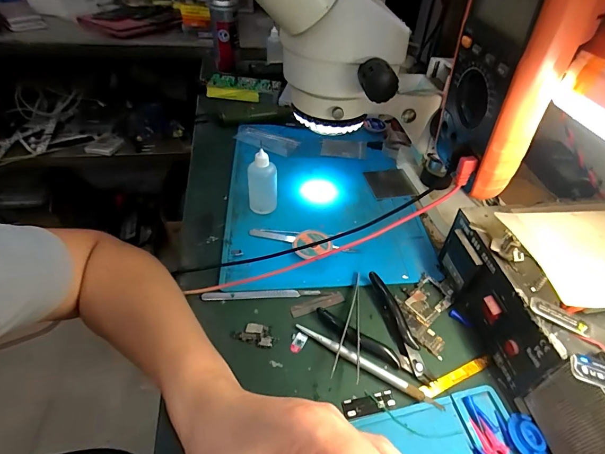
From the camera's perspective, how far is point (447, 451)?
0.27 meters

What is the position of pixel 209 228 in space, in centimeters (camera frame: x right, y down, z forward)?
(-11.0, 0.2, 44.5)

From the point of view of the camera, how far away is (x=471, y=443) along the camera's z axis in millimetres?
273

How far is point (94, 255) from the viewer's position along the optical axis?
0.34m

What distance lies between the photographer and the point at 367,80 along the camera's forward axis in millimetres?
314

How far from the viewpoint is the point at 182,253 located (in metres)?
0.41

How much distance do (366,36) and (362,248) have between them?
220mm

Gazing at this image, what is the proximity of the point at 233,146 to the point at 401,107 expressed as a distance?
28.4cm

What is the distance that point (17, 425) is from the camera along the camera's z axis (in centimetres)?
114.8

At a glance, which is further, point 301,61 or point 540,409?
point 301,61

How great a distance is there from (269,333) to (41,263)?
195 millimetres

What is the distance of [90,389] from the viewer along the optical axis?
122.7 centimetres

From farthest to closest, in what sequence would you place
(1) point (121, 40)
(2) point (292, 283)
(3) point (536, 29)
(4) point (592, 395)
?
(1) point (121, 40) > (2) point (292, 283) > (4) point (592, 395) > (3) point (536, 29)

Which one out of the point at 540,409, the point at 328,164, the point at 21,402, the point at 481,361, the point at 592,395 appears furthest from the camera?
the point at 21,402

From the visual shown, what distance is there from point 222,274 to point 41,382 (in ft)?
3.78

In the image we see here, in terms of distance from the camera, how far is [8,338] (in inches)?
43.19

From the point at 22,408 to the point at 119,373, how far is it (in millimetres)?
259

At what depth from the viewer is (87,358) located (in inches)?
48.76

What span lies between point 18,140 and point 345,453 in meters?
1.10

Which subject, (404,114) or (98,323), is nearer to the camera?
(98,323)

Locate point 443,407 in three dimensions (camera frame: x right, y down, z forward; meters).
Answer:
(0.119, 0.152, 0.296)

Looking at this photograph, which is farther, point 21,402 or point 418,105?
point 21,402

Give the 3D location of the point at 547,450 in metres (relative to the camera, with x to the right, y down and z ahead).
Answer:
(0.192, 0.175, 0.267)
